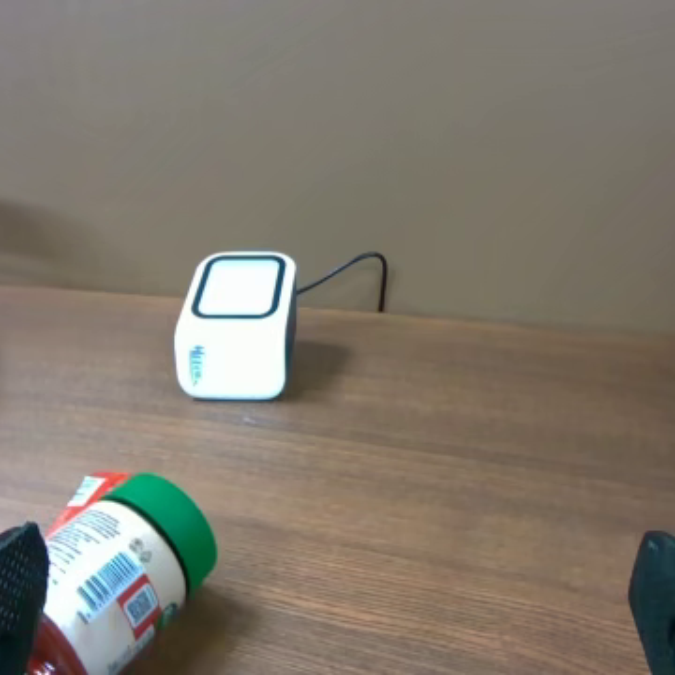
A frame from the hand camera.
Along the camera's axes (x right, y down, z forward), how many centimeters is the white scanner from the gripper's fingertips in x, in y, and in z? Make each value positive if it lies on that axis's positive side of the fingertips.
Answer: (-8.1, -3.6, 38.2)
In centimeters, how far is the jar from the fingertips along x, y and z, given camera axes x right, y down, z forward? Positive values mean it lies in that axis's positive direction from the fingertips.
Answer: (-9.0, 5.8, 17.3)
